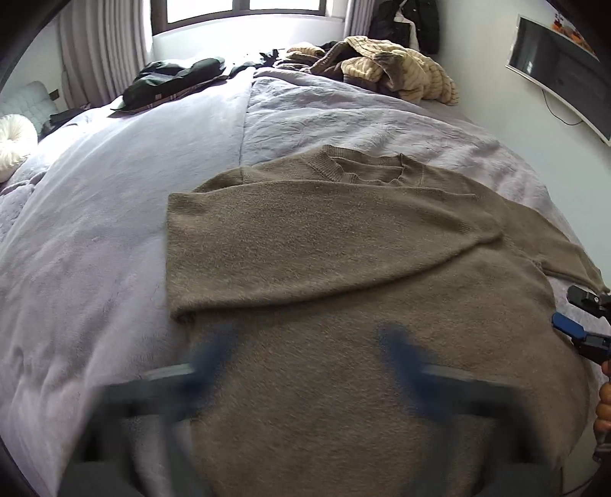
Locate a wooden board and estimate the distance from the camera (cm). This photo doesn't show any wooden board.
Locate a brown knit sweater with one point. (343, 267)
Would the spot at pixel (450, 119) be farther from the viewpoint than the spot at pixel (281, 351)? yes
